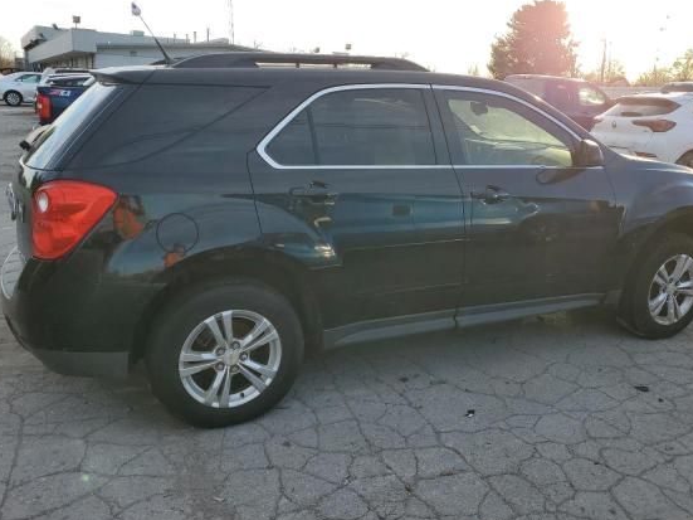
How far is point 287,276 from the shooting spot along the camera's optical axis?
3251 millimetres

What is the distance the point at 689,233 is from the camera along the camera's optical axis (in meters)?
4.48

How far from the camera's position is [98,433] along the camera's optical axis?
317cm

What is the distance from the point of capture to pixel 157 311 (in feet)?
9.99

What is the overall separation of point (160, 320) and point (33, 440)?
828 millimetres

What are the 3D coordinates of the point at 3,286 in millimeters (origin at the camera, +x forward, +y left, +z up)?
(3262, 1673, -128)

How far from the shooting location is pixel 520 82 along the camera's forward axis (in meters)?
14.6

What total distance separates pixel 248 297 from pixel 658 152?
8.45 m

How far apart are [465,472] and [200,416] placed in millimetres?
1260

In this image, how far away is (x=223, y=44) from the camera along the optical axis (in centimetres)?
2224

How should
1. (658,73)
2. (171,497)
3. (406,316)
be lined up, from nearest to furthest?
(171,497)
(406,316)
(658,73)

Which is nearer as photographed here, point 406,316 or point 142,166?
point 142,166

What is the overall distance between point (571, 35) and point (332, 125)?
60.7 metres

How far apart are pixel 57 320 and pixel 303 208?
3.94 feet

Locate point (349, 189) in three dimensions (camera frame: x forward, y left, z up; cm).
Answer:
(326, -1, 35)

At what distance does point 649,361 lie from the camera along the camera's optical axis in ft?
13.4

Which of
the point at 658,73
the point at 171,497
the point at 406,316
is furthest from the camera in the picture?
the point at 658,73

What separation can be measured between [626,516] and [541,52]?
59.3 m

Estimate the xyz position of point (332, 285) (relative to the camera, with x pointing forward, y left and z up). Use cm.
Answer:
(330, 7, -13)

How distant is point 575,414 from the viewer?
3.41 meters

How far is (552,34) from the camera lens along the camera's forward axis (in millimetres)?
56447

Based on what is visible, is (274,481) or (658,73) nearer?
(274,481)
